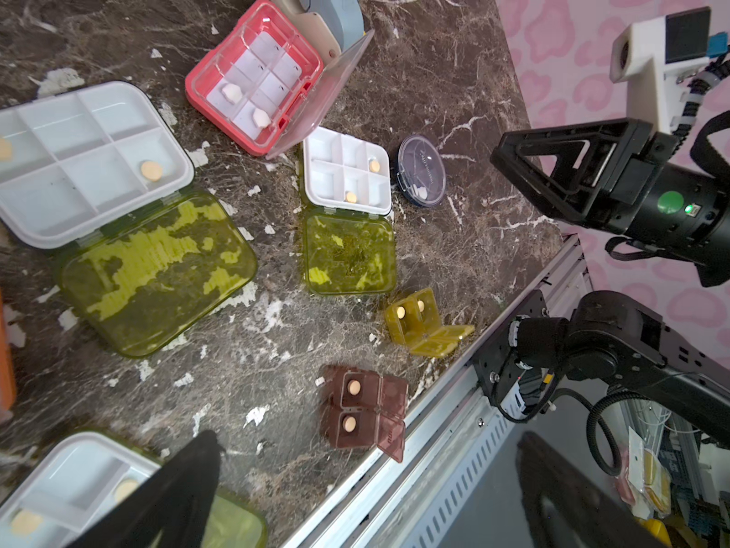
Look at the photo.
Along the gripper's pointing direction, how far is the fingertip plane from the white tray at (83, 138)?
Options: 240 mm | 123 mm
123 mm
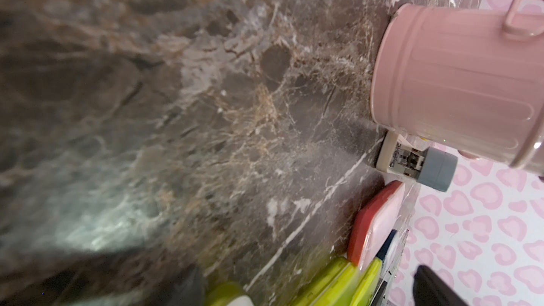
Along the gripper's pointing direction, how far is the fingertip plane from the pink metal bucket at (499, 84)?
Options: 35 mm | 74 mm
74 mm
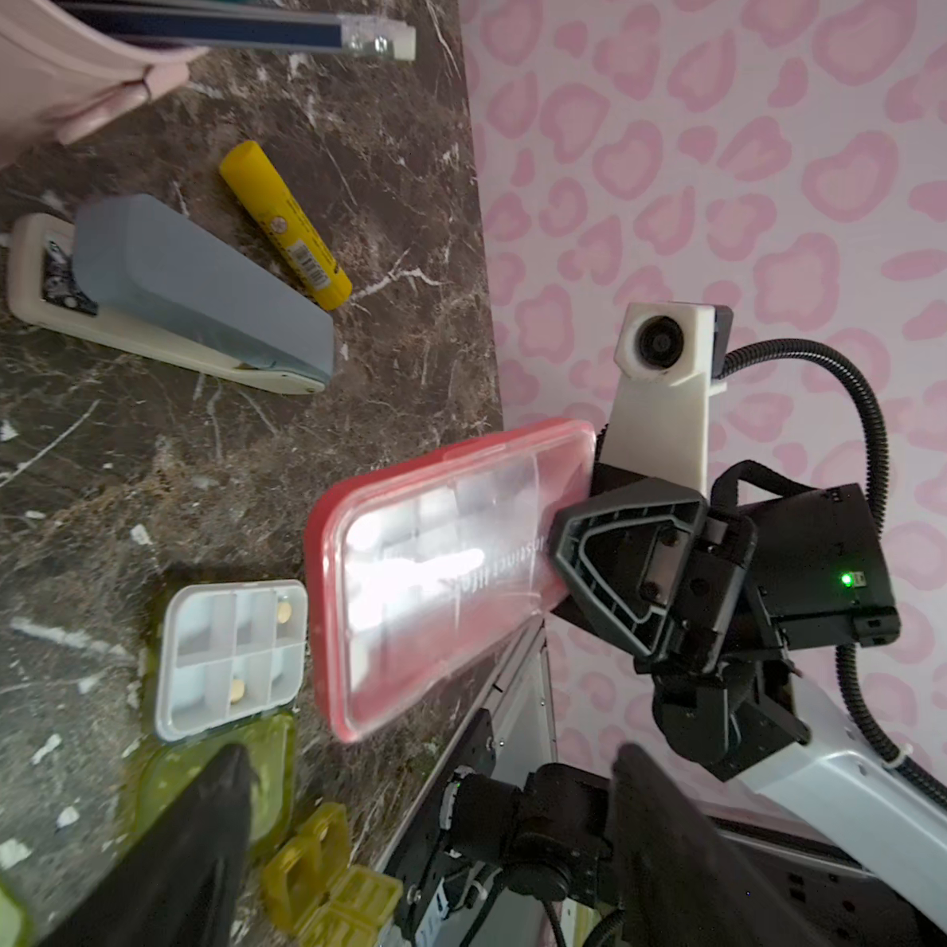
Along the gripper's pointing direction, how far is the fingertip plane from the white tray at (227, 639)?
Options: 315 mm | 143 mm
143 mm
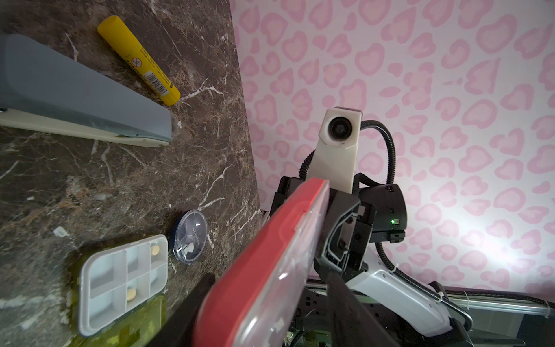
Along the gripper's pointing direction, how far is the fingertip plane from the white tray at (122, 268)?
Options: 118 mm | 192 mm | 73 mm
73 mm
